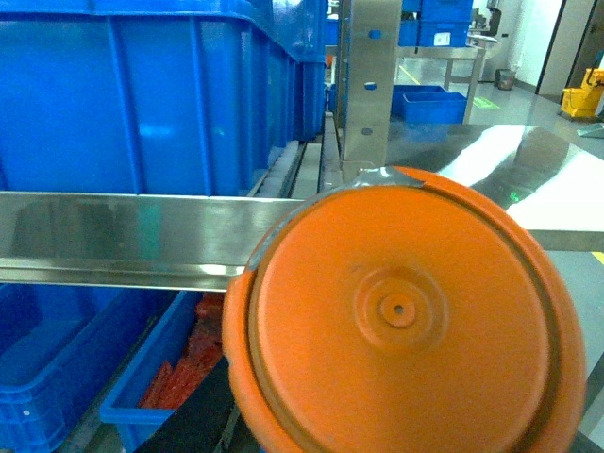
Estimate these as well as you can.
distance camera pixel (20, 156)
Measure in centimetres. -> ~34.3 centimetres
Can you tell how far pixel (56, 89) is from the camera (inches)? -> ~12.4 inches
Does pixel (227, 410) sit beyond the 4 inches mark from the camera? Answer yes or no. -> no
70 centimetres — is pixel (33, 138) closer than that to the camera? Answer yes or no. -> yes
